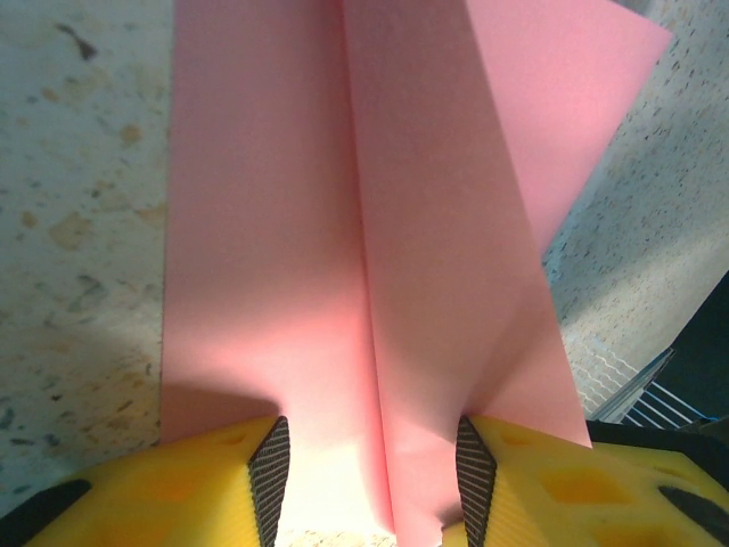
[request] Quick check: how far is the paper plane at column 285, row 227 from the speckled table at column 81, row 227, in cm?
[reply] about 2.6 cm
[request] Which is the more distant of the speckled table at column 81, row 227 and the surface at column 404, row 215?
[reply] the surface at column 404, row 215
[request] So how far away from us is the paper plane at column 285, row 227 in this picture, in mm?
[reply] about 65 mm
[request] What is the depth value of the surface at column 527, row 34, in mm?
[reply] about 75 mm
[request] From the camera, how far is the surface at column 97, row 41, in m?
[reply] about 0.040 m
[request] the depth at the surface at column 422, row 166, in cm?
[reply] about 7.1 cm
